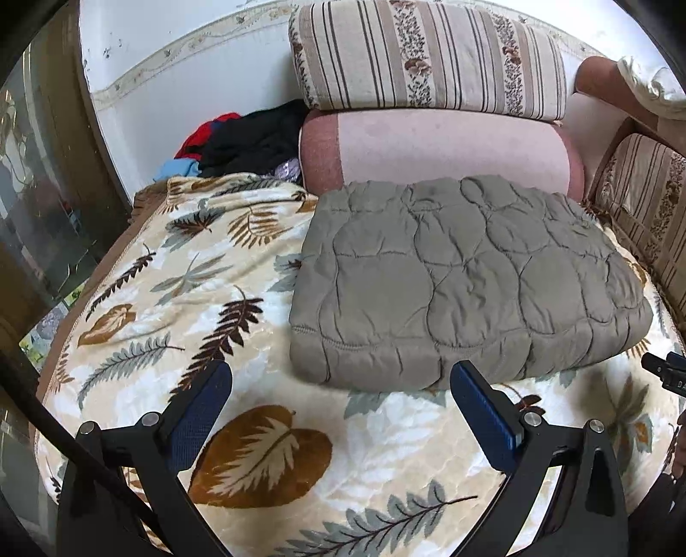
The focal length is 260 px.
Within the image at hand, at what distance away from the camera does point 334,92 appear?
1.580ft

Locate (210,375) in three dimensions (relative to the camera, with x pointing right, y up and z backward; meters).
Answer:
(-0.051, -0.034, -0.089)

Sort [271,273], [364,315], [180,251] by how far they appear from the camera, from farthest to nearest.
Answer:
1. [180,251]
2. [271,273]
3. [364,315]

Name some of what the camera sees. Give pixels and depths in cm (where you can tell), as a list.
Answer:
- pink bolster [437,146]: 50.8 cm
- grey quilted garment [463,279]: 22.9 cm
- striped floral cushion [429,56]
- leaf-patterned blanket [180,274]: 43.6 cm

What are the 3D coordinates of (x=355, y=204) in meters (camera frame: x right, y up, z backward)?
(0.018, 0.110, -0.343)

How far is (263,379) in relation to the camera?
0.945 feet

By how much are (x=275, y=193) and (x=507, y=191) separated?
18.60 inches

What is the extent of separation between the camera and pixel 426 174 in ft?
1.78

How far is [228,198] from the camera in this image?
1.819 ft

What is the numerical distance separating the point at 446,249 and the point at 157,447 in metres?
0.28

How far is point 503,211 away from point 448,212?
0.08 metres

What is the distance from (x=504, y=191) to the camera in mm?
319

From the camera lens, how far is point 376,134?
1.699 feet

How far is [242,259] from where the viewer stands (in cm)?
43.9

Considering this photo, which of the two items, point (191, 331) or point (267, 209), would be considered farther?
point (267, 209)

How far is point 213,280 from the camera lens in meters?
0.39

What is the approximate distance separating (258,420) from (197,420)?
208 millimetres

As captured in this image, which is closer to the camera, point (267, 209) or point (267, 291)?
point (267, 291)
